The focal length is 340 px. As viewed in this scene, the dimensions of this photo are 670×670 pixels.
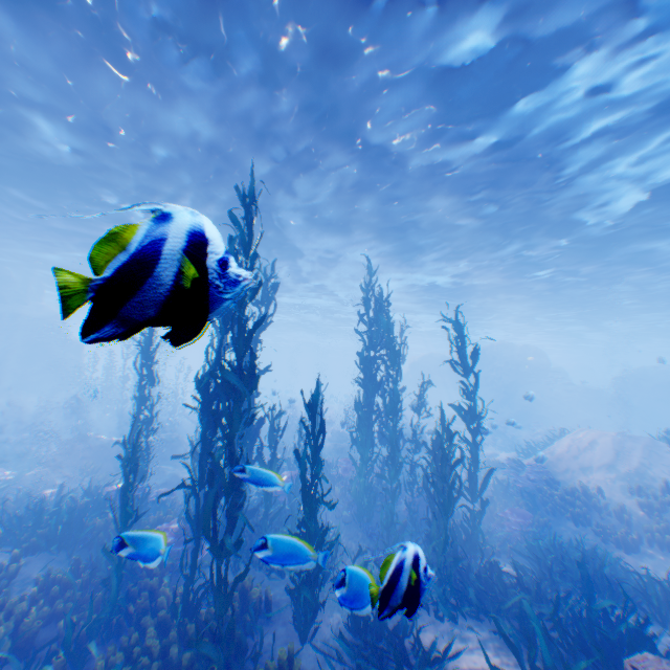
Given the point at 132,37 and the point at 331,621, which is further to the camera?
the point at 132,37

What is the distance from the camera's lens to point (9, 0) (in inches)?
279

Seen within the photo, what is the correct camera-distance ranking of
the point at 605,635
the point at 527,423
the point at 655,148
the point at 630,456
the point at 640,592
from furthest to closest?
the point at 527,423 → the point at 630,456 → the point at 655,148 → the point at 640,592 → the point at 605,635

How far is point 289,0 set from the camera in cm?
684

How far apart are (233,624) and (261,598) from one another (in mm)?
1820

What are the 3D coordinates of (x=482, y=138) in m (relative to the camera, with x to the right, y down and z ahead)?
(4.54, -6.06, 10.34)

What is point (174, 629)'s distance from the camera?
19.1 ft

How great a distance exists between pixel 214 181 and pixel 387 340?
9.50 m

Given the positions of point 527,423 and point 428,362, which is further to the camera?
point 428,362

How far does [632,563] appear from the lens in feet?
31.4

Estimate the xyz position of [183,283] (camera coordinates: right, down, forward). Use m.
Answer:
(-0.44, -0.15, 0.98)

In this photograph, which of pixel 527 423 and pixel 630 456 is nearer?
pixel 630 456

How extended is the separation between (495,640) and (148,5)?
14429mm

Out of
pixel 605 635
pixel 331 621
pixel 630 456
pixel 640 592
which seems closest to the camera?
pixel 605 635

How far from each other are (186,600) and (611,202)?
18.6 m

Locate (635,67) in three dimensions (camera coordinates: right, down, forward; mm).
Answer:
(7072, -6285, 7871)

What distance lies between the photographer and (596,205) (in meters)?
13.7

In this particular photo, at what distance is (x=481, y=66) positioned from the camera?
26.3 feet

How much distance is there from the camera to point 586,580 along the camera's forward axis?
727cm

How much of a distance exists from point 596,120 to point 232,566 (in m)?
15.6

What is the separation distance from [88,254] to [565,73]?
26464 millimetres

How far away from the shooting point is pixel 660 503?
35.1 feet

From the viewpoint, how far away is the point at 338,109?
9.50m
